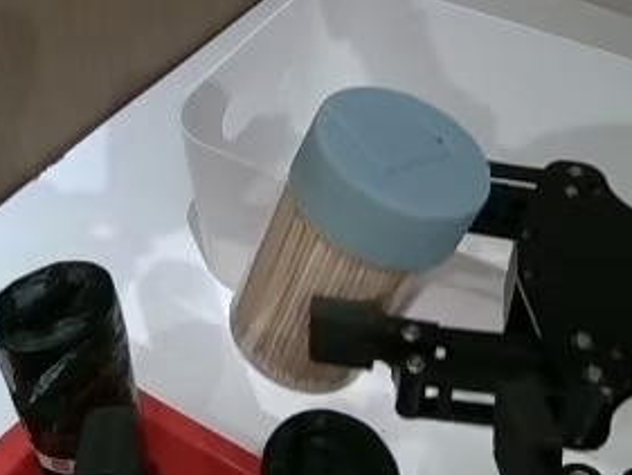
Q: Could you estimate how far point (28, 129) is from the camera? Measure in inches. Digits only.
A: 22
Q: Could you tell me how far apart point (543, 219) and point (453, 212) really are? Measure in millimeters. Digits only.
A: 52
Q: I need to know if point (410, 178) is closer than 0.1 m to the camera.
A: no
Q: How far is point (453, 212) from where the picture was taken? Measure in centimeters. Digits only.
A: 22
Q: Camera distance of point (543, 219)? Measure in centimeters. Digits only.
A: 26
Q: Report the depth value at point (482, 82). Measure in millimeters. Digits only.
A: 580
